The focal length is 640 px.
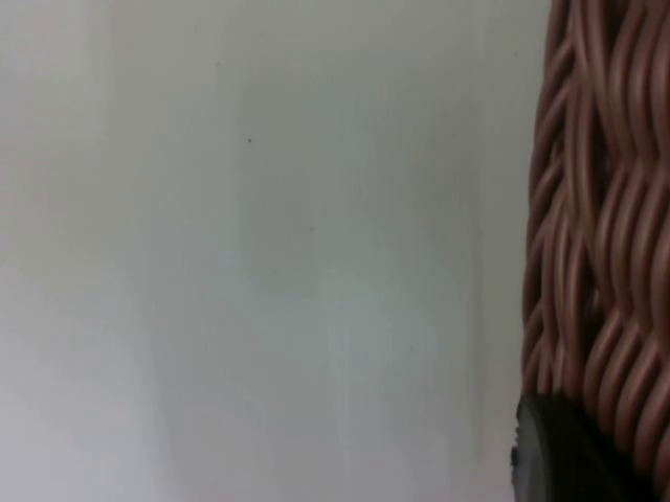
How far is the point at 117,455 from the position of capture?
0.19m

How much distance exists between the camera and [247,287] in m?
0.20

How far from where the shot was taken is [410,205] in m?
0.21

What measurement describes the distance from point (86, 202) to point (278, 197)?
0.177 ft

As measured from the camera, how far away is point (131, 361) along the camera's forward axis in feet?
0.61

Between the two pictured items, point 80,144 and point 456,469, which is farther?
point 456,469

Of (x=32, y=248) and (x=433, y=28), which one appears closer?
(x=32, y=248)

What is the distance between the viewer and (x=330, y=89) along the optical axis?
195mm

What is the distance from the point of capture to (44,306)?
176mm

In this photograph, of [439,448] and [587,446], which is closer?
[587,446]

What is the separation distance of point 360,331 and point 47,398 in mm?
96

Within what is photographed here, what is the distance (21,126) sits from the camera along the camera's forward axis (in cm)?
16.6

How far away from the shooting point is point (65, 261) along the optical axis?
0.577ft

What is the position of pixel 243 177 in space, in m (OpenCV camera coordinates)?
(-0.028, -0.025, 0.190)

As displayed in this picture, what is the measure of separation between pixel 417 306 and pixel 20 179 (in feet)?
0.42

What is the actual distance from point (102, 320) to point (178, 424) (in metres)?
0.04

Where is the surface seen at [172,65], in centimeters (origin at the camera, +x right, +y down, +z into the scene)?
(-4.6, -5.4, 17.7)

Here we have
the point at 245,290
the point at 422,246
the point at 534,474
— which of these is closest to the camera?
the point at 534,474

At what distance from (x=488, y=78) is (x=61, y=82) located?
13.1 centimetres

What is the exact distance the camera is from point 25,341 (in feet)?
0.58

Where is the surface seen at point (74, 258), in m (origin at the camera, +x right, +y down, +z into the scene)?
(-0.072, -0.001, 0.177)

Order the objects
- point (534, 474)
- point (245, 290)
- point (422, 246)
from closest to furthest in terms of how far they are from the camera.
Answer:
1. point (534, 474)
2. point (245, 290)
3. point (422, 246)

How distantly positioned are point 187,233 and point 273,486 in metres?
0.09
